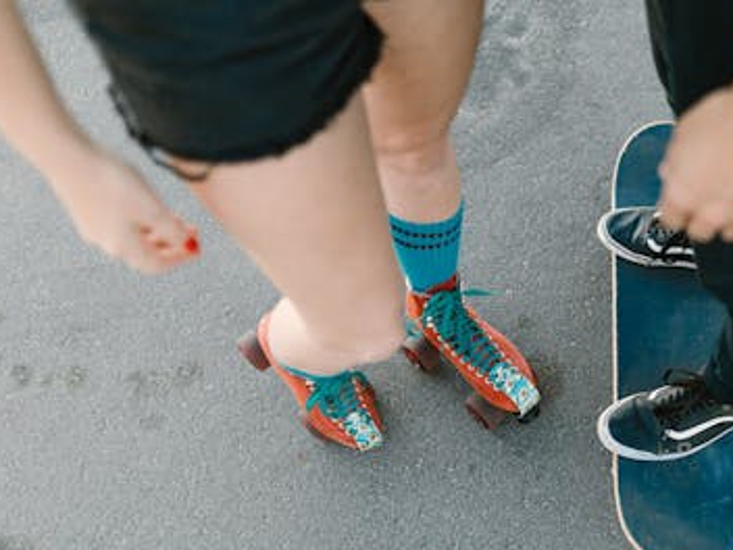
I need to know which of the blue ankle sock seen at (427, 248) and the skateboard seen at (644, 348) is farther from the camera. I'd go with the skateboard.
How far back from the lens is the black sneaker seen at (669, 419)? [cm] 155.8 centimetres, roughly.
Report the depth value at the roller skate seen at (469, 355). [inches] I'd estimate 67.3 inches.
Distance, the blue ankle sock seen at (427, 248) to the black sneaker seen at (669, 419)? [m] Approximately 0.459 metres.
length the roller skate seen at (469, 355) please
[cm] It's about 29.9 centimetres long.
